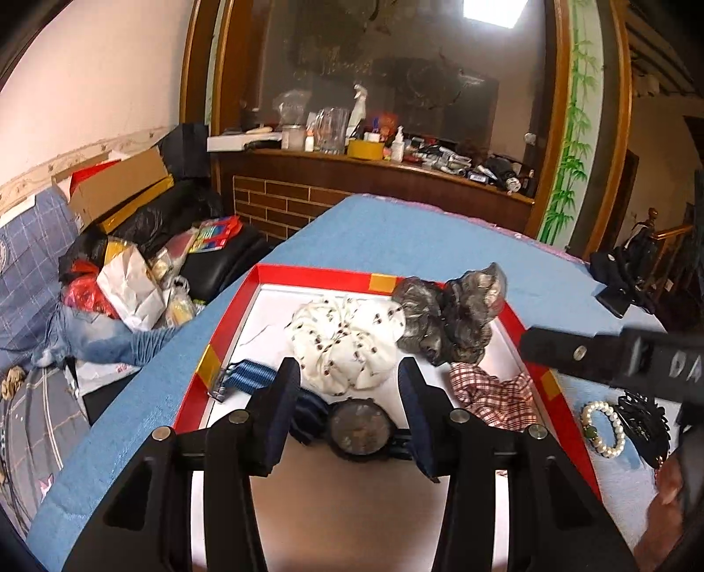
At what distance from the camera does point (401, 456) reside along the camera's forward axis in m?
0.14

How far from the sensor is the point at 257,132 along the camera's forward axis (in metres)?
0.85

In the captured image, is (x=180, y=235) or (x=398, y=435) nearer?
(x=398, y=435)

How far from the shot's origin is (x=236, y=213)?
1.05 meters

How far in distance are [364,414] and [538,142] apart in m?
0.96

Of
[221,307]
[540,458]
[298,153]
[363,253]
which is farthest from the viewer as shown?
[298,153]

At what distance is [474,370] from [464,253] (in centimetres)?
30.3

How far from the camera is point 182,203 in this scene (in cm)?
80.0

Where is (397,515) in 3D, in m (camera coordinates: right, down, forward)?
(0.026, 0.123, 0.111)

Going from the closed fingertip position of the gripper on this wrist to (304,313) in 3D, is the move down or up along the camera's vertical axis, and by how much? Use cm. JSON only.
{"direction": "up", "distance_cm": 2.1}

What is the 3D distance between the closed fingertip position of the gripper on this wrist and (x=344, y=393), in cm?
5.1

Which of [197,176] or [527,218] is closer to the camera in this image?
[527,218]

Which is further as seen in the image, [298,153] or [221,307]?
[298,153]

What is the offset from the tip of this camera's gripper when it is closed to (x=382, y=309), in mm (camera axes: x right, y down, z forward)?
(22, -24, 50)

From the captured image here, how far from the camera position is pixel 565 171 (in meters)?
0.65

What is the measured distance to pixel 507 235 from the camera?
55.4cm

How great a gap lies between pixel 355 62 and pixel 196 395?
3.546ft

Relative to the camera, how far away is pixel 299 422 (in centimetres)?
14.3

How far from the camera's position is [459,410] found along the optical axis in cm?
7.6

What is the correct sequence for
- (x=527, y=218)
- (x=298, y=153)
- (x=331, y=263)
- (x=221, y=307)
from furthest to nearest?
(x=298, y=153)
(x=527, y=218)
(x=331, y=263)
(x=221, y=307)

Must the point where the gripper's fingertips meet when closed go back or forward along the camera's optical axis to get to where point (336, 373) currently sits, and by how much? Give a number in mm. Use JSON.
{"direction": "forward", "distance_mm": 32}

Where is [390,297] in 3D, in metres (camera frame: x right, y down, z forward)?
(0.040, 0.003, 0.269)

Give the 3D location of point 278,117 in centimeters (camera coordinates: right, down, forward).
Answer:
(-30.5, -75.7, 94.8)

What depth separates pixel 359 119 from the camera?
84.1 cm

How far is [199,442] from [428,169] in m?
0.80

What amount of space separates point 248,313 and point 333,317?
3.55 inches

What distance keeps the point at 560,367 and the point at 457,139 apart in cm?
90.4
